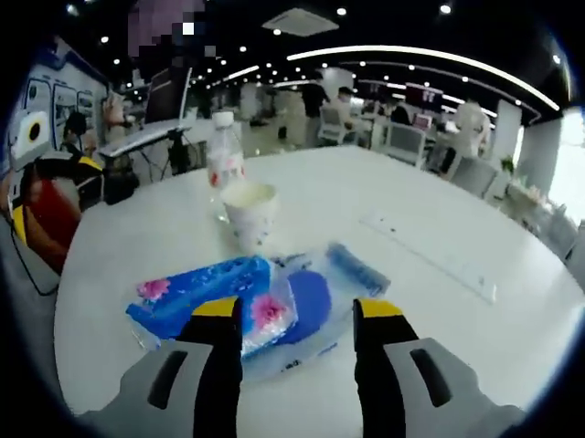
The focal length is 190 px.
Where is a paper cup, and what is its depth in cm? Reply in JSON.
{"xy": [252, 230], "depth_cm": 22.3}
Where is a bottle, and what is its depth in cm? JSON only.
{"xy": [224, 145], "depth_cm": 24.8}
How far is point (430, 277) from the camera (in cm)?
21.5
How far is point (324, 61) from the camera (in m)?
3.904
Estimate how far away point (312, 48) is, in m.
3.498
